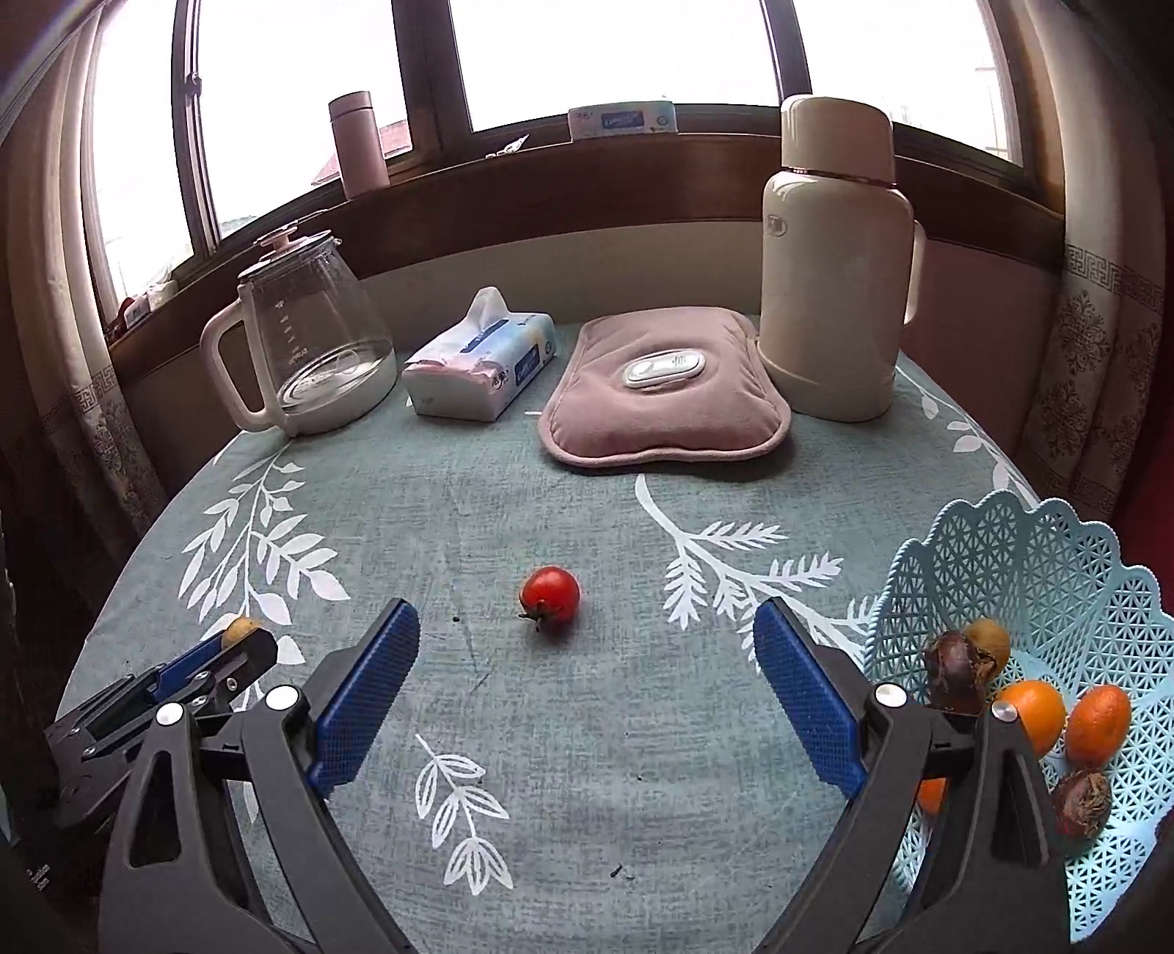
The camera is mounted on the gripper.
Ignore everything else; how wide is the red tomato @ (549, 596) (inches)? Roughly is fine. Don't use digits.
One inch
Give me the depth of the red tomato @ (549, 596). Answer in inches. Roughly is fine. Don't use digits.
Eight inches
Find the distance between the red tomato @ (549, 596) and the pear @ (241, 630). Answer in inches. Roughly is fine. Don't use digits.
Six inches
